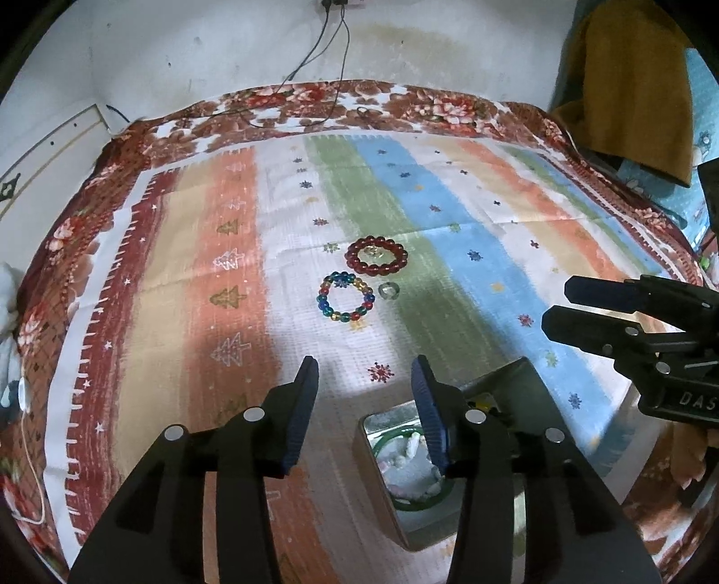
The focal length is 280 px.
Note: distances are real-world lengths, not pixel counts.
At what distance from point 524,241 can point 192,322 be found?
0.490 metres

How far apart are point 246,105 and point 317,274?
31.86 inches

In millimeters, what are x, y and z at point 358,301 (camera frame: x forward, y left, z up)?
(295, 6, -4)

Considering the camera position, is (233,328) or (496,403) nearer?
(496,403)

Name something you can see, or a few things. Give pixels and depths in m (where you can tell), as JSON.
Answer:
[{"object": "red bead bracelet", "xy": [376, 256]}, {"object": "striped bedspread", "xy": [449, 251], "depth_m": 0.363}, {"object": "small clear ring", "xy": [388, 290]}, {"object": "grey metal box", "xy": [373, 445]}, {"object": "multicoloured bead bracelet", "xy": [345, 297]}]

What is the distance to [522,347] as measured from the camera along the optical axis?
27.1 centimetres

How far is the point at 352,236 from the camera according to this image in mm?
363

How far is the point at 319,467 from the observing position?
182 mm

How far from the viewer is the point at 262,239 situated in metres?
0.345

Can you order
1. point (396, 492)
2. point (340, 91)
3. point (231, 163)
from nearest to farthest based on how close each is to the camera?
1. point (396, 492)
2. point (231, 163)
3. point (340, 91)

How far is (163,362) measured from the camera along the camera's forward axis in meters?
0.220

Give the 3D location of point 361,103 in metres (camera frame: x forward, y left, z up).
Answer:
(0.766, 0.009, 0.651)

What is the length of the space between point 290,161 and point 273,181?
91 millimetres

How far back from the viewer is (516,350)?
0.879 feet

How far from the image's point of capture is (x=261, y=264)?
0.317 meters

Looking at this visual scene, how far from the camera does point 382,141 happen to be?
60.2 centimetres

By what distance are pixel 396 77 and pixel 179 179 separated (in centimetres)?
89.3

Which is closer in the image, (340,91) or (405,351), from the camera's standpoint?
(405,351)
